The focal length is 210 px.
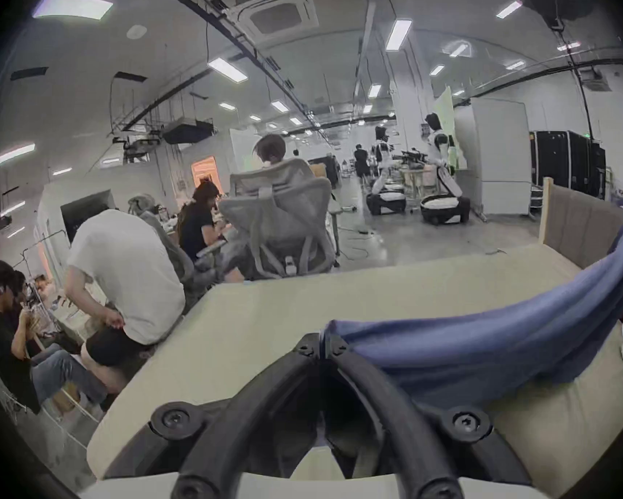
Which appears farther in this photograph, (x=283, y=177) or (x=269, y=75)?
(x=269, y=75)

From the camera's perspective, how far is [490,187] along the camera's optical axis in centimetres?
207.3

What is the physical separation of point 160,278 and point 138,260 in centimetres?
14.0

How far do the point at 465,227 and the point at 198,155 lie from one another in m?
7.623

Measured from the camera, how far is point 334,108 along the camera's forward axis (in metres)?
6.376

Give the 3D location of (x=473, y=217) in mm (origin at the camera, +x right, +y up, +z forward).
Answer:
(2359, 465, 2402)

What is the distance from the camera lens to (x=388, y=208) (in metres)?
3.281

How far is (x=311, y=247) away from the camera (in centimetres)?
108.5

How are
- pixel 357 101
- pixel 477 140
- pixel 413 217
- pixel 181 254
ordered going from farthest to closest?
pixel 357 101 > pixel 413 217 > pixel 477 140 > pixel 181 254

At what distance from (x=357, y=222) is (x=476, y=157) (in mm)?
2130

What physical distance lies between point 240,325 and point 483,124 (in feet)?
10.958

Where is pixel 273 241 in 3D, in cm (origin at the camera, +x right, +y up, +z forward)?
(-19.2, 4.2, 102.6)

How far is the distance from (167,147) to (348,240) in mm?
6933

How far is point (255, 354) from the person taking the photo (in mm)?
595

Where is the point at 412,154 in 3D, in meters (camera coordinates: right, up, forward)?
(1.253, 1.184, 2.207)

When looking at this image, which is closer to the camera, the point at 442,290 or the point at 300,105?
the point at 442,290

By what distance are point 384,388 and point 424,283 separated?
31.53 inches

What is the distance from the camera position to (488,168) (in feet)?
6.499

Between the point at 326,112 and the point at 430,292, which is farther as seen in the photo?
the point at 326,112

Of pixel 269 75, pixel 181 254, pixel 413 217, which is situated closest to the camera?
pixel 181 254

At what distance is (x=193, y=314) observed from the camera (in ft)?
2.859

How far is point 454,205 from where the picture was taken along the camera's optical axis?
87.70 inches

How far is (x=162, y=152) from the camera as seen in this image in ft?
17.695
